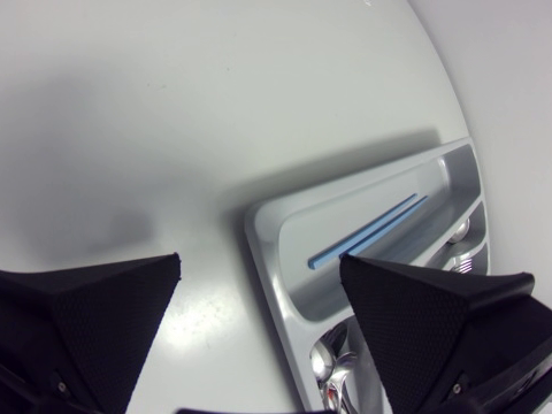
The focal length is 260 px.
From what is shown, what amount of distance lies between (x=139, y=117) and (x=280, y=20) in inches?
6.64

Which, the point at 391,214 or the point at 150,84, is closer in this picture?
the point at 150,84

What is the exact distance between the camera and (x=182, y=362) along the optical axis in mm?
139

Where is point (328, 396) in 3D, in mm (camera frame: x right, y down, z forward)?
(49, 170, 186)

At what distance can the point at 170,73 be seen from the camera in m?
0.15

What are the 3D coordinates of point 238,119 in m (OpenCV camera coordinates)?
(-0.026, -0.062, 0.175)

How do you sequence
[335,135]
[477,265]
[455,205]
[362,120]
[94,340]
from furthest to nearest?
[477,265]
[455,205]
[362,120]
[335,135]
[94,340]

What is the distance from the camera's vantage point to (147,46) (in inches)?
5.62

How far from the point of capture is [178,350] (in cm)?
14.0

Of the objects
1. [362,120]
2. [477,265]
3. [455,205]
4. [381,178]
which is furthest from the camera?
[477,265]

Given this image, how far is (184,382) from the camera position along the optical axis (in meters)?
0.14

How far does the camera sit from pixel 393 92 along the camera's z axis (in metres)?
0.29

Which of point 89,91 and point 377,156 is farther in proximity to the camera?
point 377,156

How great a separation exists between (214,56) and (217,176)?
0.306 feet

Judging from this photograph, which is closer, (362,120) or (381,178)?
(381,178)

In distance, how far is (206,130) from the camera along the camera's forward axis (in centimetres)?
16.2

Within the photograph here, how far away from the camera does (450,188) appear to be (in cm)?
33.9

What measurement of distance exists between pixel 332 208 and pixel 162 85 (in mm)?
158

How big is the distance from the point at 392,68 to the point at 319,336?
0.34m

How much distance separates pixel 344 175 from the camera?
22.2 centimetres

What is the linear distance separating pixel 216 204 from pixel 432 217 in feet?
0.83

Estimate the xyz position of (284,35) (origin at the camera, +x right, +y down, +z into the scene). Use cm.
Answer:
(1.0, -16.0, 20.7)

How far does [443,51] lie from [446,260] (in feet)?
1.63
